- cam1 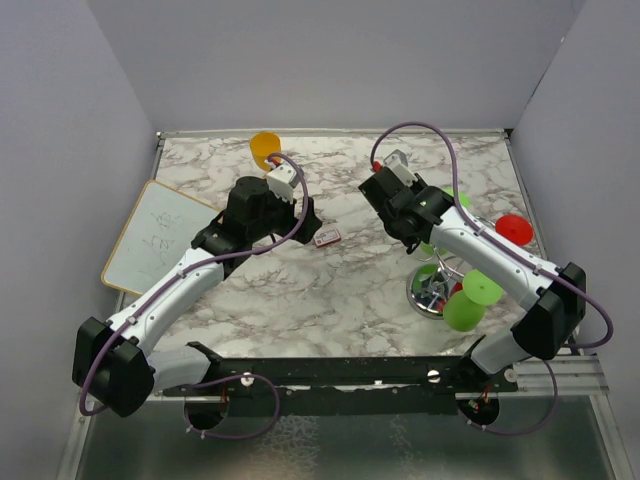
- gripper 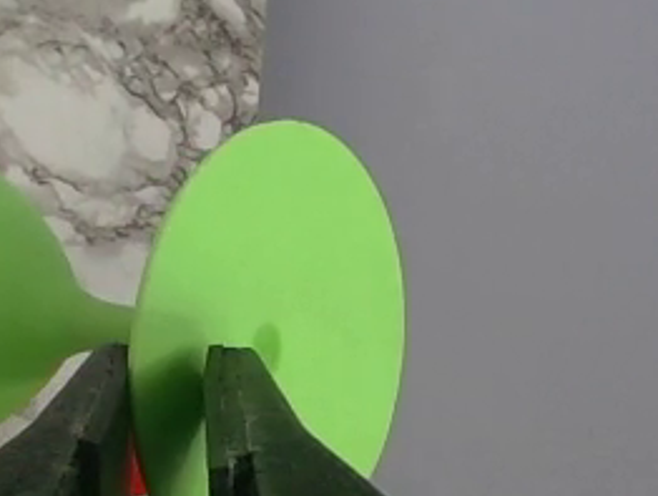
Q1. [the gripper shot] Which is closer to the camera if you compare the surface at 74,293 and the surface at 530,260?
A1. The surface at 74,293.

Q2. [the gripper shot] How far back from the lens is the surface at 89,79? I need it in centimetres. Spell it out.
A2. Forty-four centimetres.

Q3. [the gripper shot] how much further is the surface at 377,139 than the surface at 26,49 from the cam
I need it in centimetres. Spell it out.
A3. Seventeen centimetres.

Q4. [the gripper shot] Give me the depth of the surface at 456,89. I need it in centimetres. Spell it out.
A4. Fifty-five centimetres.

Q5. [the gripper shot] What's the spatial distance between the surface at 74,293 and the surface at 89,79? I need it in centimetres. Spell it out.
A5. Twenty-six centimetres.

